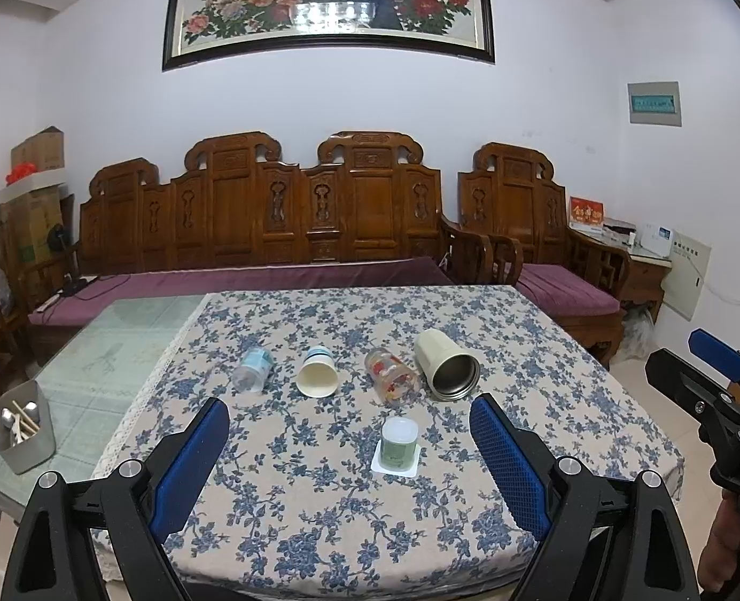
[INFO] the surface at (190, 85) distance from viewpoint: 1.28m
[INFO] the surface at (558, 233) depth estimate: 1.66m
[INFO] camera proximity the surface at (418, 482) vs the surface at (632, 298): The surface at (418, 482)
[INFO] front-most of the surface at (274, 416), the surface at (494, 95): The surface at (274, 416)
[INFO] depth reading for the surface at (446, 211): 1.69m
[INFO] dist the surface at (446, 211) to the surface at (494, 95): 0.74m
